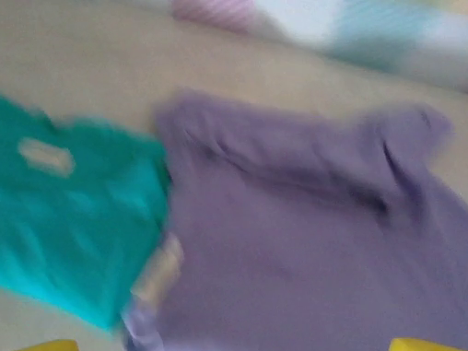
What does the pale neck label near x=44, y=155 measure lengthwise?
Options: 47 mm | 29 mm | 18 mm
47 mm
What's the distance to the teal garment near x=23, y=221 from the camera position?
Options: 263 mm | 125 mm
263 mm
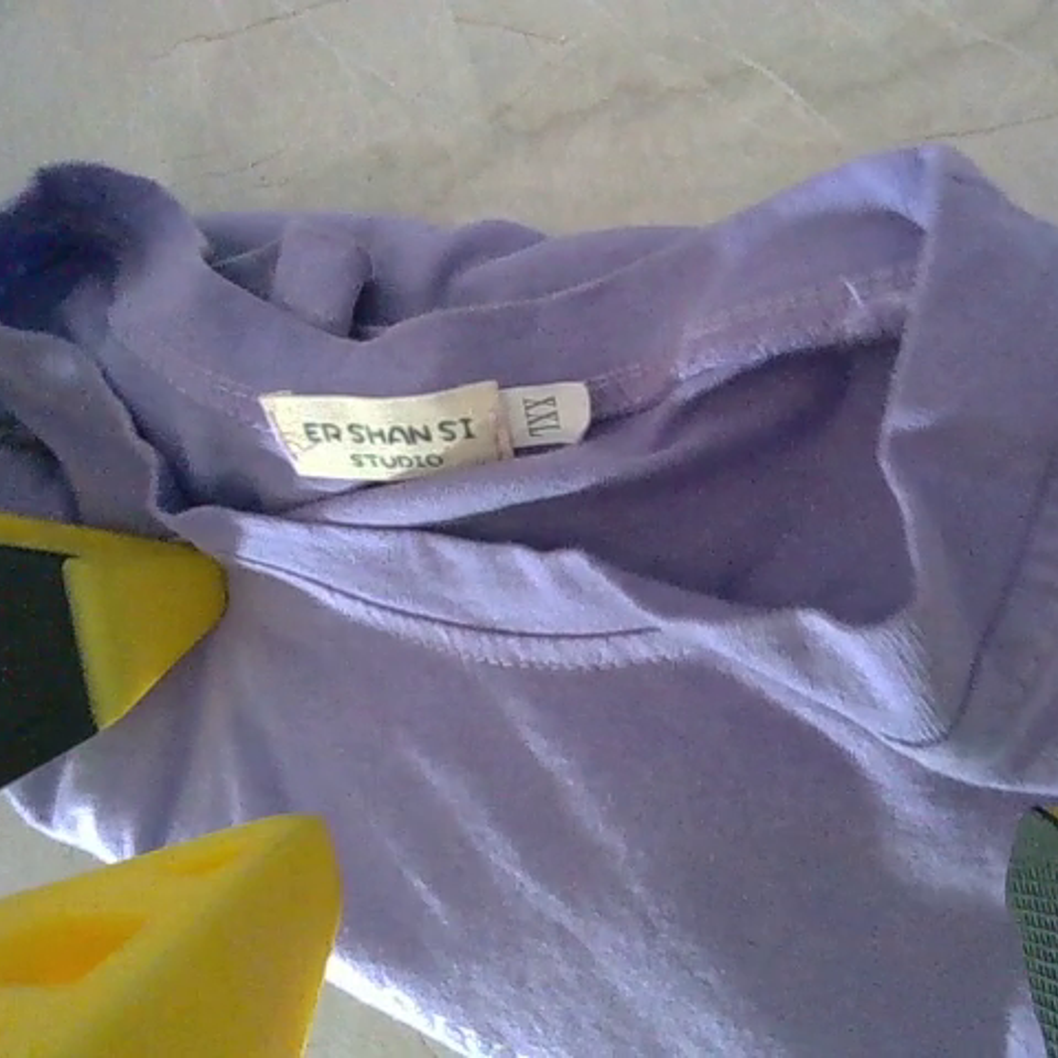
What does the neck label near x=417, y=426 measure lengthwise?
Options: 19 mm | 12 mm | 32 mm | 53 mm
53 mm
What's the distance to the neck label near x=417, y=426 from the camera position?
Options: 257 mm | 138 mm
138 mm
